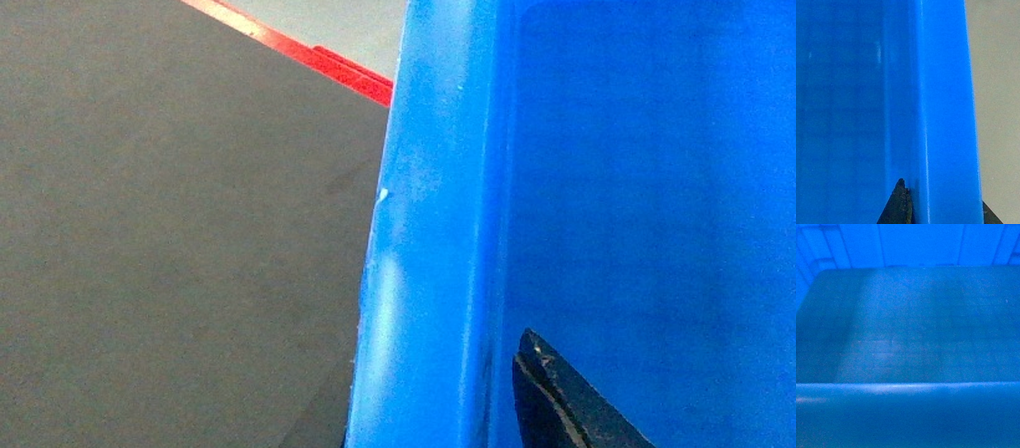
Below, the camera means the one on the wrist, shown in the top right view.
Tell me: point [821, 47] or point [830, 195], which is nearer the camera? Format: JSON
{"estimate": "point [830, 195]"}
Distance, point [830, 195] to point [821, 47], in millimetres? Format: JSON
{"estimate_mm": 125}
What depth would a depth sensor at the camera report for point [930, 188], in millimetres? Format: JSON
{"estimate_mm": 73}
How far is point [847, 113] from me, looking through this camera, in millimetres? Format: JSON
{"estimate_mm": 233}
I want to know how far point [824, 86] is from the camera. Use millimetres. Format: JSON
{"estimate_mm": 237}
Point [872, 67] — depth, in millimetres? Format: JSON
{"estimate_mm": 246}
